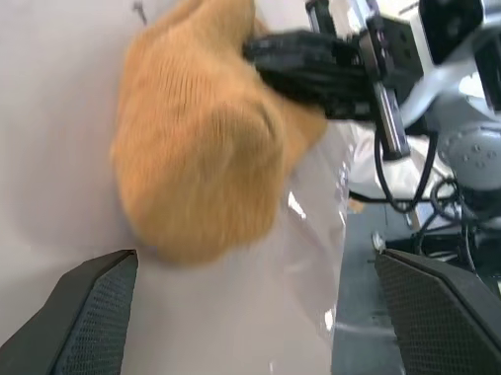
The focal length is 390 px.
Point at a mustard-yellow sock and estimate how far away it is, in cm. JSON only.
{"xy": [208, 145], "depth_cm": 9.4}
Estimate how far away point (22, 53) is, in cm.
10.1
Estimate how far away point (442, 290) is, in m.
0.074
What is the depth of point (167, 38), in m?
0.127
